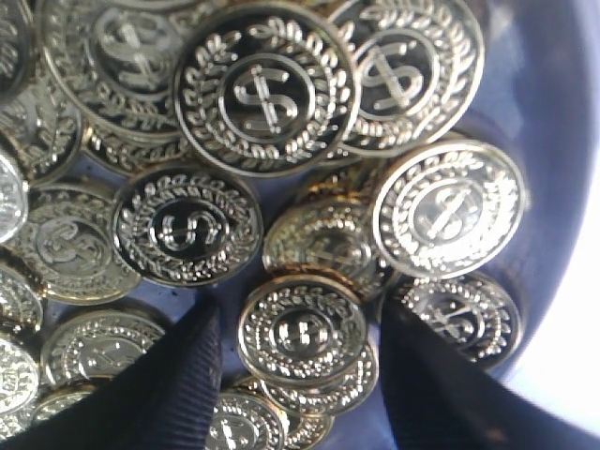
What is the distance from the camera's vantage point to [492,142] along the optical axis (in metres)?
0.10

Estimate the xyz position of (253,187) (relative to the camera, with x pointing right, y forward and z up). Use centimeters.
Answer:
(-1.0, 10.0, 0.4)

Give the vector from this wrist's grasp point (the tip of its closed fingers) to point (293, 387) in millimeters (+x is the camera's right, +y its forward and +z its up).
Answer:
(-3, 1, -13)

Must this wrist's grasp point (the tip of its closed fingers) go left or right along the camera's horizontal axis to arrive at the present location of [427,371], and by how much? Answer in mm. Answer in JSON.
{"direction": "right", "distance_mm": 22}

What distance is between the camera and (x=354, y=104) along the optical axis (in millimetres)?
86

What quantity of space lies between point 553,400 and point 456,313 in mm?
73

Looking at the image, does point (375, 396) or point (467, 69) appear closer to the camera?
point (467, 69)

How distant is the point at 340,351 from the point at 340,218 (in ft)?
0.12

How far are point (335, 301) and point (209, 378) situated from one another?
0.03 meters

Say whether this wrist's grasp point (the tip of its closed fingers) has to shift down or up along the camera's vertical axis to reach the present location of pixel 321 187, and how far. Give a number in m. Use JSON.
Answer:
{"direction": "up", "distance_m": 0.038}

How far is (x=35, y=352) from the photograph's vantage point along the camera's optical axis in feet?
0.39

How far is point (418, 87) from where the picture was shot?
87 mm

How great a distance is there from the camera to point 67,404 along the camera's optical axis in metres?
0.12

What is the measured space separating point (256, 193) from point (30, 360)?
0.247ft

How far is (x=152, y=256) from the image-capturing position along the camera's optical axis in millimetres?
104

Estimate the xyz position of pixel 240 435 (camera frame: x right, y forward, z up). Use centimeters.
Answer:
(-1.7, 13.7, -6.7)

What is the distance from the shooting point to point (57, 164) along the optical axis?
3.80 inches

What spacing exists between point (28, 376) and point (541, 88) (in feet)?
0.46

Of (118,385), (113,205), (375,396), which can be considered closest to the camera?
(118,385)

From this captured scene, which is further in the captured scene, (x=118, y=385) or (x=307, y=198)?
(x=307, y=198)

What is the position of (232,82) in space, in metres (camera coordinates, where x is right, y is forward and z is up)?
(-0.012, 0.083, 0.022)

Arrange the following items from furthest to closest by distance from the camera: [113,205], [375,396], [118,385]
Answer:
[375,396] → [113,205] → [118,385]

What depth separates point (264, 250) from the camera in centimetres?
10.6

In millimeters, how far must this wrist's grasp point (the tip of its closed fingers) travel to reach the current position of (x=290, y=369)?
9

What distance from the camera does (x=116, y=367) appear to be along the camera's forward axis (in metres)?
0.12

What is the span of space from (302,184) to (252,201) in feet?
0.04
